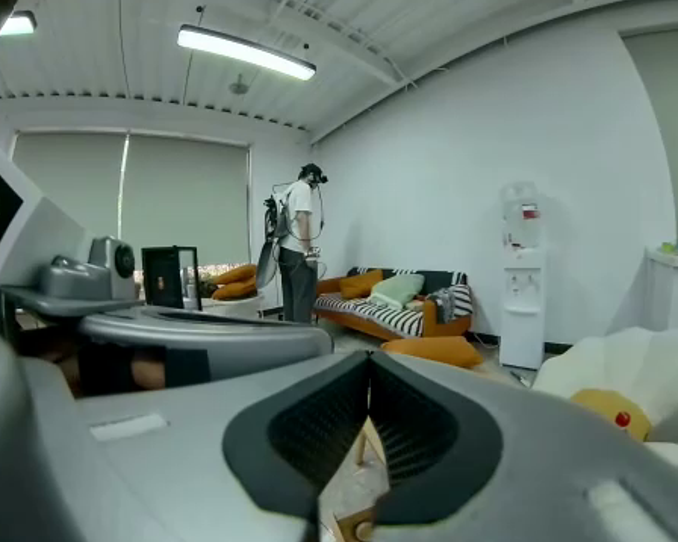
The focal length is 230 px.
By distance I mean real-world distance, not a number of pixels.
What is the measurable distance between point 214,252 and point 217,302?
0.936 metres

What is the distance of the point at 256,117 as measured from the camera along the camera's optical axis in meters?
2.818

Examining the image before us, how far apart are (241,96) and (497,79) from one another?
9.222 ft

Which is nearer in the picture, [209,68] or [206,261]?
[209,68]

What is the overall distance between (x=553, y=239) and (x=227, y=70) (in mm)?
3360

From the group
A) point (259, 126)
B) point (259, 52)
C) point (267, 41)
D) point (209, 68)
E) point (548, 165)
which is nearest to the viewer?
point (548, 165)

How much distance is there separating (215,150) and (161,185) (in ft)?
2.823

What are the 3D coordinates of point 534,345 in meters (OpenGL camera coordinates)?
(1.250, -0.537, -1.168)

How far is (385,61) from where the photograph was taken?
170.2 centimetres

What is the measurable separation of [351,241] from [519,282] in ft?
6.859

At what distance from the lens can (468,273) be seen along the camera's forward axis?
1800 mm

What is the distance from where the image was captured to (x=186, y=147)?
8.386ft

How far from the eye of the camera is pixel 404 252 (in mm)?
2327

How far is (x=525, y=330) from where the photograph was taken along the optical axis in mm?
1208

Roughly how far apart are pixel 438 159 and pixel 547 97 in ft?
3.544

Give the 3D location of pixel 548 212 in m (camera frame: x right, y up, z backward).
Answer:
(1.486, 0.380, -1.200)

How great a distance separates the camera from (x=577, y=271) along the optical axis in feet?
3.593

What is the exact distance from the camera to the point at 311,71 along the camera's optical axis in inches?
60.96

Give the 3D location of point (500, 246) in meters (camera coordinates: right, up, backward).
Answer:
(1.267, 0.171, -1.539)

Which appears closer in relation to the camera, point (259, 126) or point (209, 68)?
point (209, 68)

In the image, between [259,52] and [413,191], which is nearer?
[259,52]

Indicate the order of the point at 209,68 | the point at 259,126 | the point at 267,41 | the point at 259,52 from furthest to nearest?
the point at 259,126
the point at 209,68
the point at 267,41
the point at 259,52

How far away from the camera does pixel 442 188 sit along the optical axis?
1.870 meters
